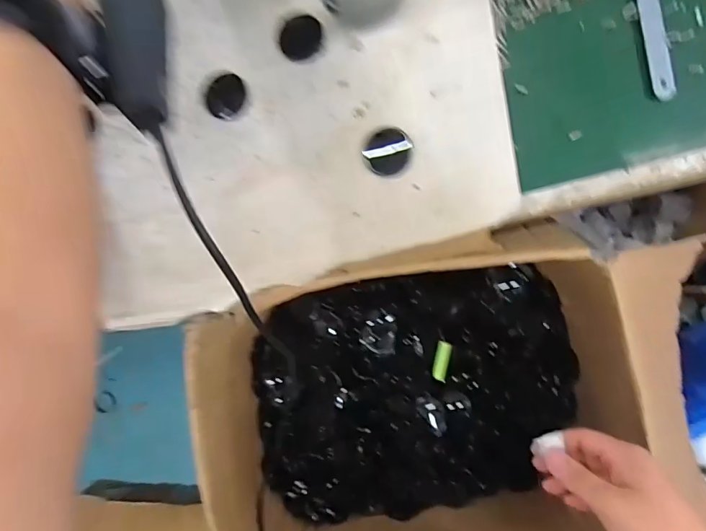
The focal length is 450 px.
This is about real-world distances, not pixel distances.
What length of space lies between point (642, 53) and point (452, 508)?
0.513 metres

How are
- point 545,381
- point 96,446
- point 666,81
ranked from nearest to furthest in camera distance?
1. point 666,81
2. point 545,381
3. point 96,446

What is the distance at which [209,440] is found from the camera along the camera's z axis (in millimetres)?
423

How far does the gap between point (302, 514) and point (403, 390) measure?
7.50 inches

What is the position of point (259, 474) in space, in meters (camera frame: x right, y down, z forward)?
(-0.106, 0.238, 0.517)

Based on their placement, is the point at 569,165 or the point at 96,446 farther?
the point at 96,446

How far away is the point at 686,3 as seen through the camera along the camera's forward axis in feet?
1.103

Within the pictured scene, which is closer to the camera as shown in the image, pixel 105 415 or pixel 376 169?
pixel 376 169

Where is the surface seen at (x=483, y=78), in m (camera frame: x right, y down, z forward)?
(0.101, -0.145, 0.353)

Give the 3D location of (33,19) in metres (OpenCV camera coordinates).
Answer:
(-0.135, -0.103, 0.191)

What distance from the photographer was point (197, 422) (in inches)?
16.17

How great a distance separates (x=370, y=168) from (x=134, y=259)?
0.703 ft

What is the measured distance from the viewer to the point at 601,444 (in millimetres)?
320

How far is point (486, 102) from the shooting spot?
352mm

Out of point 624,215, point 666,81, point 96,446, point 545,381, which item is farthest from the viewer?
point 96,446

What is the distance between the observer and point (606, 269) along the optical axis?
1.199 ft

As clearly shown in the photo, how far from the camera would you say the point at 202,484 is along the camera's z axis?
409 millimetres

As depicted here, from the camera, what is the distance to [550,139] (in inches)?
13.92

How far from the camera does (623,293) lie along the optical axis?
1.211ft

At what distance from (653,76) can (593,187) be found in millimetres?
89

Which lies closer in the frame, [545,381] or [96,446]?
[545,381]

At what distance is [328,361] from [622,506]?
14.08 inches

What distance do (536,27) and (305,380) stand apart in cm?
43.6
